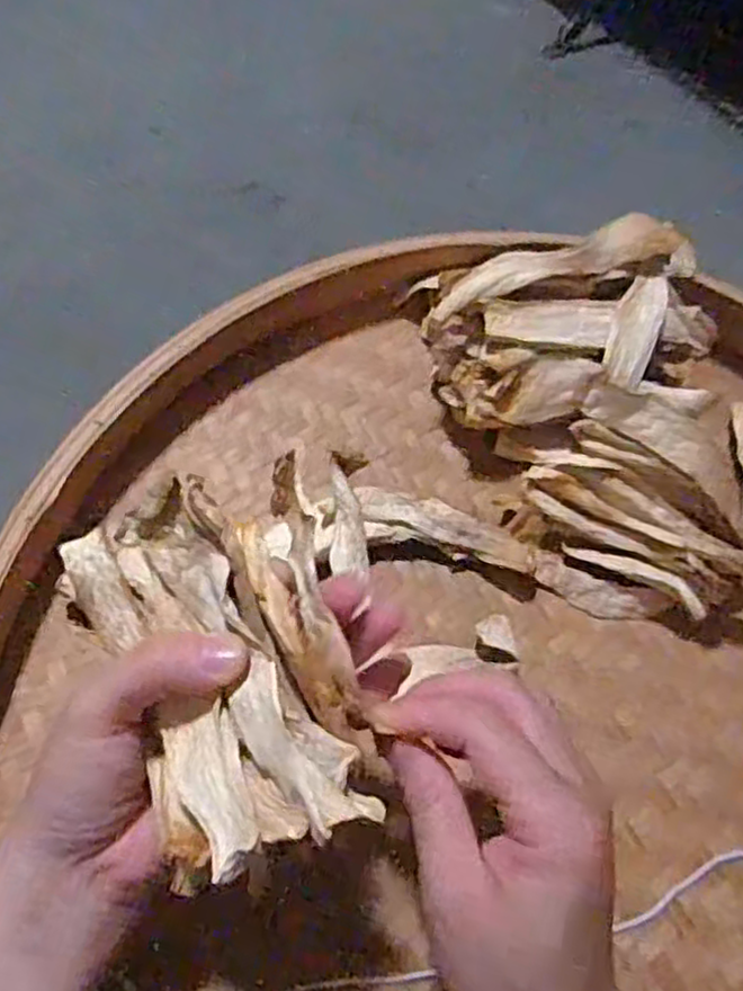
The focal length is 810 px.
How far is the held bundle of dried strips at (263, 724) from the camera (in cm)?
27.0
